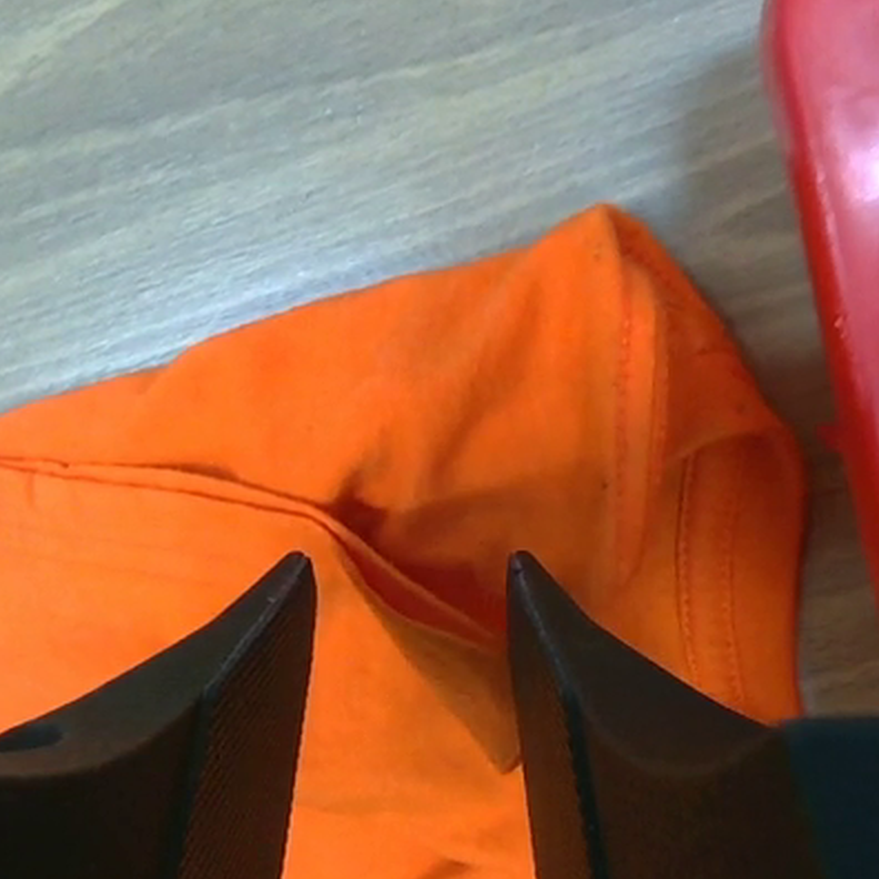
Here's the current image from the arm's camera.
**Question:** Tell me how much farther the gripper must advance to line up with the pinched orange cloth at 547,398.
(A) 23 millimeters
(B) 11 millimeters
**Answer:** A

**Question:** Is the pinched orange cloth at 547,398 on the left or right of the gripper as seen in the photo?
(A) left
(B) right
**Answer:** B

